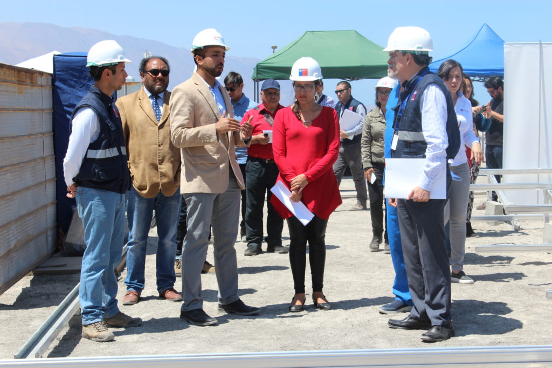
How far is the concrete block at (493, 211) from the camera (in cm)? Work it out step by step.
Edges: (493, 201), (493, 225)
Real size ≈ 35.4 cm
Apparent size = 225 - 201 = 24 px
Focal length ≈ 640 px
Depth = focal length × real size / apparent size = 640 × 35.4 / 24 = 944.0 cm
